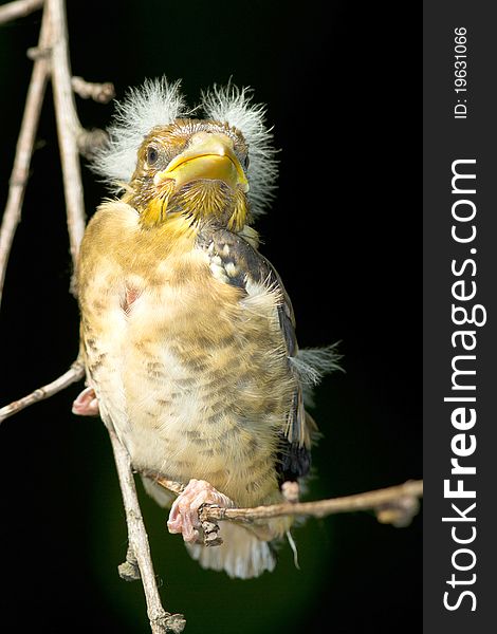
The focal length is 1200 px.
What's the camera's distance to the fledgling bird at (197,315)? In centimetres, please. ~24.4 centimetres
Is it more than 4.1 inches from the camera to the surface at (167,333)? yes
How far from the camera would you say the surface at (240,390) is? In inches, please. ~9.7 inches
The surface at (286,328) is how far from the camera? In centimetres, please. ~26.2 centimetres
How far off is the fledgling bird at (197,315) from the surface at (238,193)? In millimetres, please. ~28 millimetres
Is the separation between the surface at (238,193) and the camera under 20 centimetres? no
